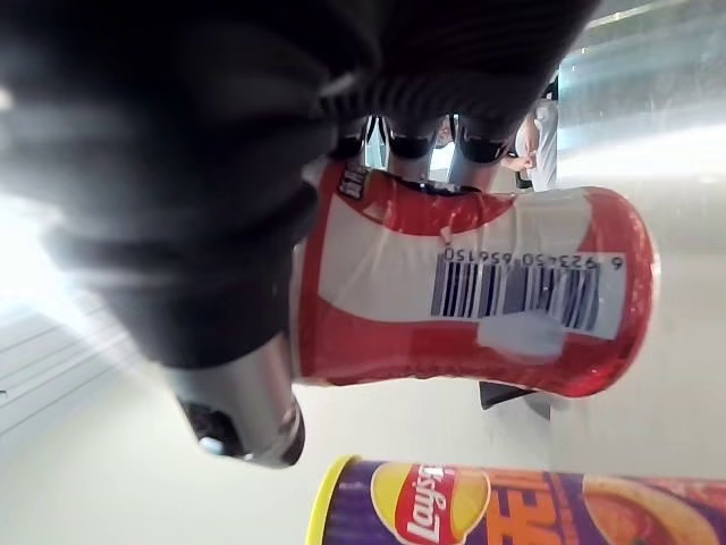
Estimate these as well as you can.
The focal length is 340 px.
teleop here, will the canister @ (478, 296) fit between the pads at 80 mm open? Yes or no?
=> yes
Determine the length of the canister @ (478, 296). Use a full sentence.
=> In the real world, the longest dimension of the canister @ (478, 296) is about 84 mm.
